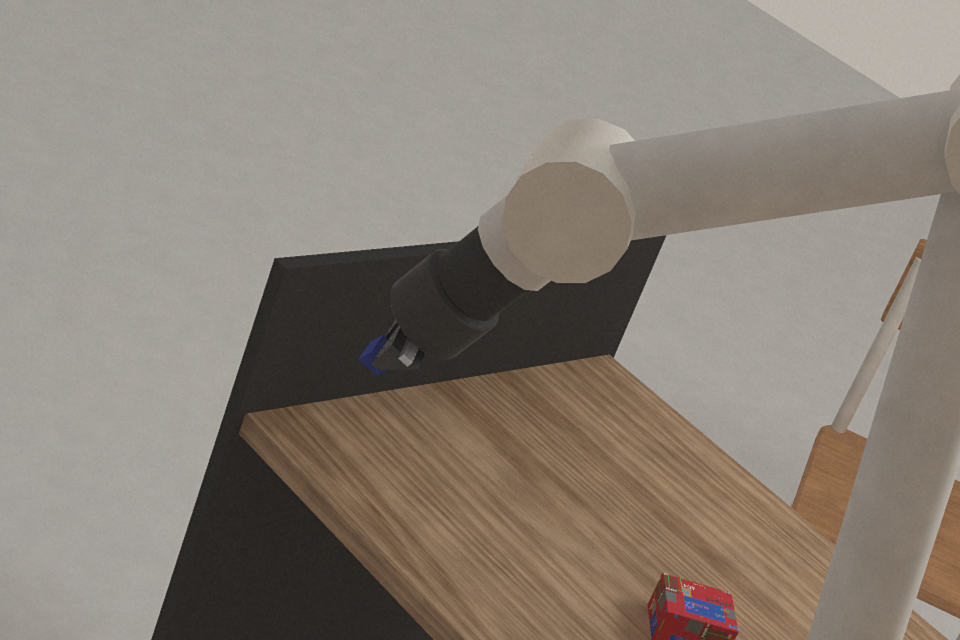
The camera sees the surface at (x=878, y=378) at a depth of 15.6 ft.
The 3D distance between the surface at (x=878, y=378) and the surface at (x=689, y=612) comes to 10.0 ft.
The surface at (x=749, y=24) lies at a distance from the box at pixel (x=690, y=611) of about 18.3 ft.
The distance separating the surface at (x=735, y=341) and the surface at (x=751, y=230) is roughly 2.5 ft.
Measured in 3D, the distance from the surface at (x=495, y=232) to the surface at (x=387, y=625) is 3.6 ft.
